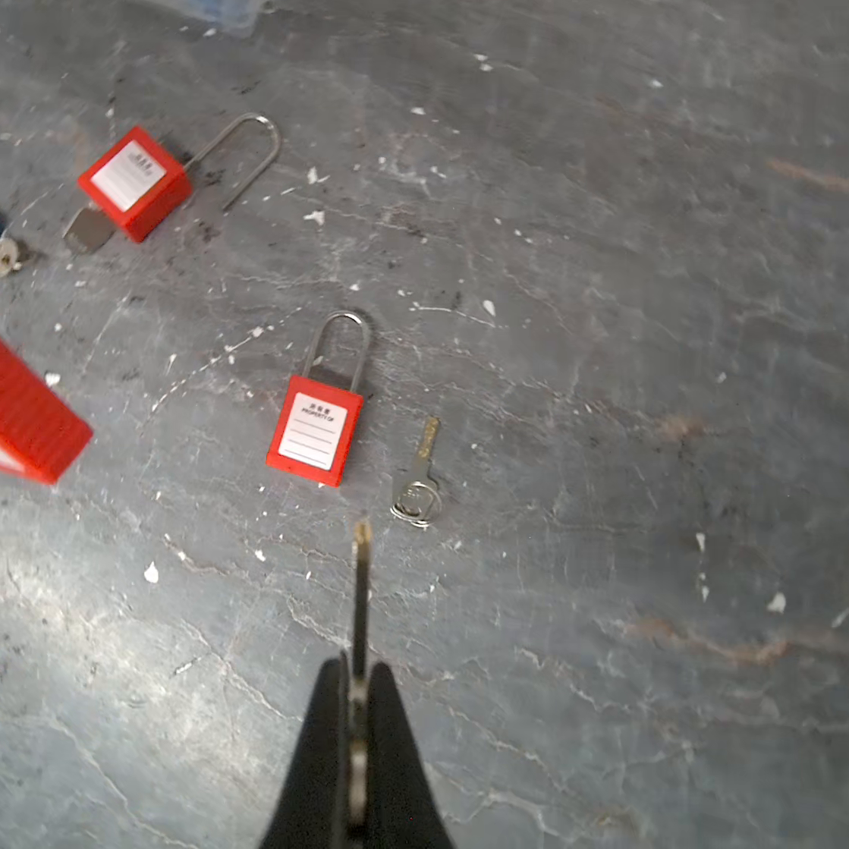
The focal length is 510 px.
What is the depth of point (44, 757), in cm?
24.7
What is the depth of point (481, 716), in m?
0.254
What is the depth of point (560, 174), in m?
0.308
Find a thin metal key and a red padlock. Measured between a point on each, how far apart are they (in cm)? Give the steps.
Thin metal key: pixel (414, 502), depth: about 26.9 cm
Red padlock: pixel (313, 429), depth: about 25.7 cm
Difference in the image plane: about 6.3 cm
Depth difference = 26.9 - 25.7 = 1.2 cm
Straight-line distance = sqrt(difference in the image plane^2 + depth difference^2) = sqrt(6.3^2 + 1.2^2) = 6.4 cm
